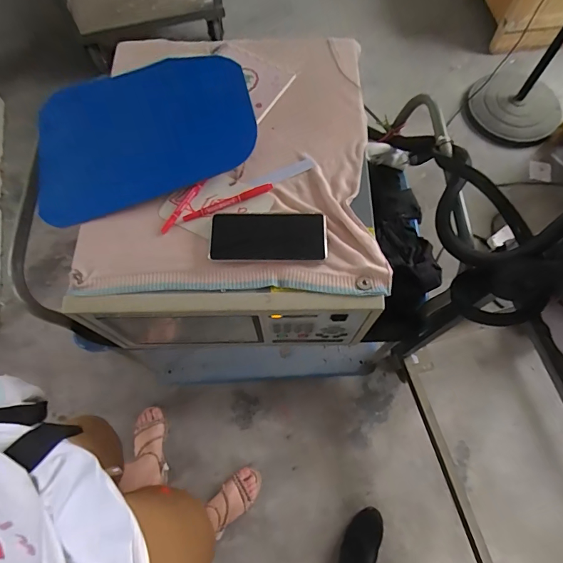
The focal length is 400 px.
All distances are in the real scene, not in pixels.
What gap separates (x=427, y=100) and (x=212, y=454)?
112.0cm

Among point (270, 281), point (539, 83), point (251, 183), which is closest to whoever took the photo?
point (270, 281)

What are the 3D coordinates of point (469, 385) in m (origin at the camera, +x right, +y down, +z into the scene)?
(0.623, 0.346, 1.311)

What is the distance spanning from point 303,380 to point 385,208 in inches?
28.06

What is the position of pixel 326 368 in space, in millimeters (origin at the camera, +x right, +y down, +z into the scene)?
(136, 267, 1207)

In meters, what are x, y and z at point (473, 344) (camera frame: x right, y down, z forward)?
(0.656, 0.215, 1.350)

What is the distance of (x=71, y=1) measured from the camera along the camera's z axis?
1.269m

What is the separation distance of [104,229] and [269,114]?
11.63 inches

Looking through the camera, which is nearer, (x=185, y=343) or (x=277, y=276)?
(x=277, y=276)

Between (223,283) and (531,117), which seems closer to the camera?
(223,283)

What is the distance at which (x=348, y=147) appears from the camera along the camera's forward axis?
1.933 feet

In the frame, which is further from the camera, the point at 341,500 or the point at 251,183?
the point at 341,500

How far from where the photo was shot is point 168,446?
1.226 meters

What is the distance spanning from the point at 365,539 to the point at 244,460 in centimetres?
41.3

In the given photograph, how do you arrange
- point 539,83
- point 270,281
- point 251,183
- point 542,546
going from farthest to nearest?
point 539,83
point 542,546
point 251,183
point 270,281

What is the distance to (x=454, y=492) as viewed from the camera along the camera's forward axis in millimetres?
1092

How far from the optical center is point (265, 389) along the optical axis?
4.207 feet

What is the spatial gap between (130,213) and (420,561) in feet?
4.124

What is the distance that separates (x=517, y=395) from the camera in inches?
51.63

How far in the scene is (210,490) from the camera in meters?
1.199

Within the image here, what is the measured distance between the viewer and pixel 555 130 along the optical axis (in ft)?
4.932

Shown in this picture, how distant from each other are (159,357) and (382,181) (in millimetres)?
777

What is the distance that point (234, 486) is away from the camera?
3.785 feet
